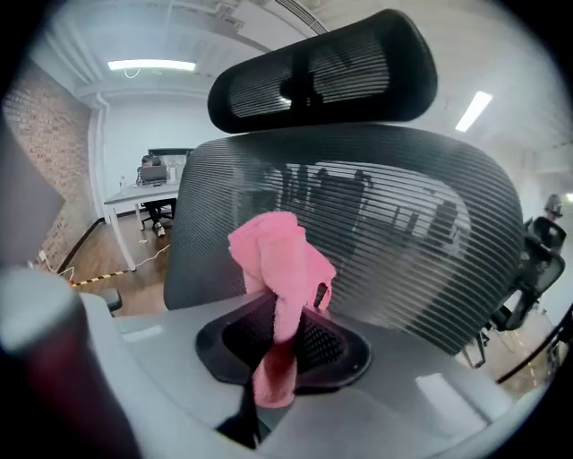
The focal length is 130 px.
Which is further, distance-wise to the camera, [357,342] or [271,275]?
[271,275]

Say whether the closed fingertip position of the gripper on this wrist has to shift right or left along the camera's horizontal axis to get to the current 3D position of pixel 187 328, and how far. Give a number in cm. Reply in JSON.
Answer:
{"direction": "left", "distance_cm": 3.3}

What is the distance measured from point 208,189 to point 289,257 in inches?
8.01

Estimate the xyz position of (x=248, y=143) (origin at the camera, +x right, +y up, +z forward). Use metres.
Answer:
(-0.060, 0.126, 0.184)

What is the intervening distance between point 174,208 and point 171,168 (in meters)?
0.64

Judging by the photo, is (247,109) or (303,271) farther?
(247,109)

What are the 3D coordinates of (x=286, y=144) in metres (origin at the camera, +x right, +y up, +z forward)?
(-0.001, 0.102, 0.154)

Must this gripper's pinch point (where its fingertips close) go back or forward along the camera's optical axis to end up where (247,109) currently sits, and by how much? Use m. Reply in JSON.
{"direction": "forward", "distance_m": 0.079}

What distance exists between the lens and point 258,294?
85mm

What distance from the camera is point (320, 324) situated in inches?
2.63

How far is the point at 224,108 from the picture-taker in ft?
0.63

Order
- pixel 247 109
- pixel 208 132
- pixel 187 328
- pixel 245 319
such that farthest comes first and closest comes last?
1. pixel 208 132
2. pixel 247 109
3. pixel 245 319
4. pixel 187 328

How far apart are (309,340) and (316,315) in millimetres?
21

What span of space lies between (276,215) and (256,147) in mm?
132

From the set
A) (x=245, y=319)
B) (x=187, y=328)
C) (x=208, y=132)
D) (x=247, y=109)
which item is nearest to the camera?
(x=187, y=328)

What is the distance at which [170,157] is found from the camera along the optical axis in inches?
87.18

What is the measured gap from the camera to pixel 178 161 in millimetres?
2380

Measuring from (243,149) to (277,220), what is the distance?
15.6cm

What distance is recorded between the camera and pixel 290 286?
0.276ft

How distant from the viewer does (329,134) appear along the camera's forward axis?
13.2 centimetres

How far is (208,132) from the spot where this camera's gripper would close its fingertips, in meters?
3.73

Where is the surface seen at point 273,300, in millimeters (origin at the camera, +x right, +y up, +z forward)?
(-10, -51, 86)

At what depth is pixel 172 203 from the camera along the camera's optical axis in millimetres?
1701

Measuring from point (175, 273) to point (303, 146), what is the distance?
1.096 ft

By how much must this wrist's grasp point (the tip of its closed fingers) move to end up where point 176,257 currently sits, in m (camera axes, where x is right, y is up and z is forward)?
(-0.227, -0.013, 0.127)

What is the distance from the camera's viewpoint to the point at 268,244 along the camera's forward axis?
0.09 meters

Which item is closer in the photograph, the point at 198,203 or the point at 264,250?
the point at 264,250
